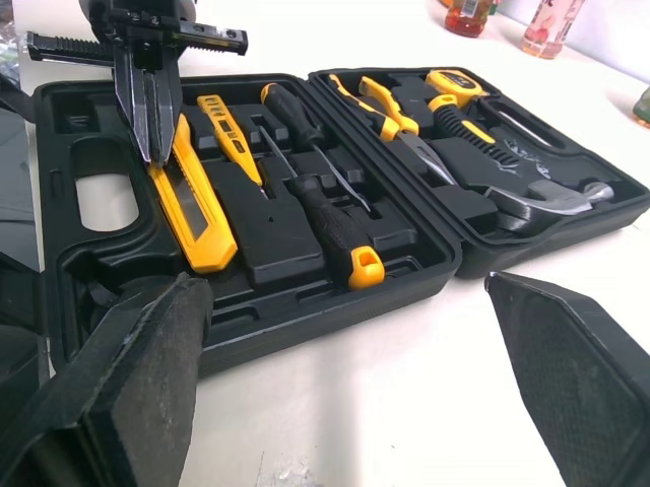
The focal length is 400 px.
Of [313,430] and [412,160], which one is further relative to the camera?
[412,160]

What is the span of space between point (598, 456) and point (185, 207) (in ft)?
0.65

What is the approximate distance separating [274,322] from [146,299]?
0.315ft

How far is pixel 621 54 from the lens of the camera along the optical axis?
613mm

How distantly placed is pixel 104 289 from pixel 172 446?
128 mm

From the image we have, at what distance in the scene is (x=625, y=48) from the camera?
607 millimetres

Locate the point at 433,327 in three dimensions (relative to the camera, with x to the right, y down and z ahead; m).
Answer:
(0.056, 0.042, 0.205)

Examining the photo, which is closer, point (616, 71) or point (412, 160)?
point (412, 160)

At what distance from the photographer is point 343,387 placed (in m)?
0.17

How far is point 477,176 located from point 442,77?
151 mm

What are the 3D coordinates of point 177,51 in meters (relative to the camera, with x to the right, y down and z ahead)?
(-0.090, -0.120, 0.242)

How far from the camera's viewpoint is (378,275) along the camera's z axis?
0.20 m

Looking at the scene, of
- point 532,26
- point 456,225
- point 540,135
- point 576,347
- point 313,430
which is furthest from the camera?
point 532,26

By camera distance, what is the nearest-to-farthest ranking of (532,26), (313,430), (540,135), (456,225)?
1. (313,430)
2. (456,225)
3. (540,135)
4. (532,26)

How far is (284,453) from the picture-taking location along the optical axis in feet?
0.50

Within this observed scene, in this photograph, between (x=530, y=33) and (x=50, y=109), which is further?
(x=530, y=33)

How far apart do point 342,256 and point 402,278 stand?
0.105 ft

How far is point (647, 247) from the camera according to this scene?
0.29m

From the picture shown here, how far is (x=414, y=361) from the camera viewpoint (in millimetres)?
190

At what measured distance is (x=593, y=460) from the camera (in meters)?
0.06

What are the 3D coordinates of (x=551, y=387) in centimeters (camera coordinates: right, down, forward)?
(4.3, 2.7, 7.4)

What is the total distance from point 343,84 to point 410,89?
0.205 feet

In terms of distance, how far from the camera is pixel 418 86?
37.1 cm
